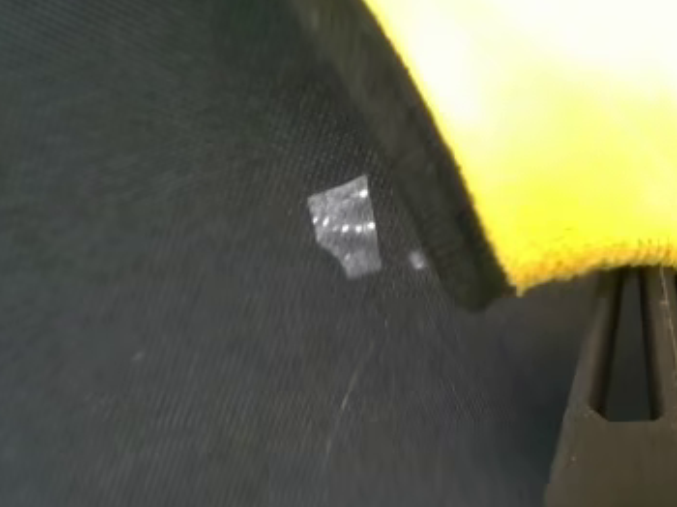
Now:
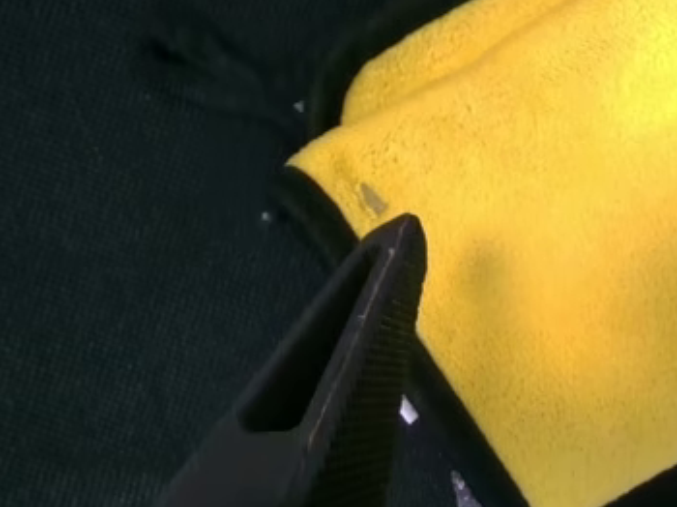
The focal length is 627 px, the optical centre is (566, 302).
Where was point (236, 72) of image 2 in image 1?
out of view
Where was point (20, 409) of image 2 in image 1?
out of view
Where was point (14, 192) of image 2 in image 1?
out of view
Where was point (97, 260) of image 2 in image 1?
out of view
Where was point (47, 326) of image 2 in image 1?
out of view
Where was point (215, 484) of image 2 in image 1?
on the gripper
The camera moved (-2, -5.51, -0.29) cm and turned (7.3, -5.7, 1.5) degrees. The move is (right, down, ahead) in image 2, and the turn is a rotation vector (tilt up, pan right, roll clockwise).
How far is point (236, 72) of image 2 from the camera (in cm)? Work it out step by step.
In image 1: out of view, so can't triangulate
Estimated depth: about 16.9 cm
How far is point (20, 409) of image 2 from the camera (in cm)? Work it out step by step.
In image 1: out of view, so can't triangulate
Estimated depth: about 16.1 cm
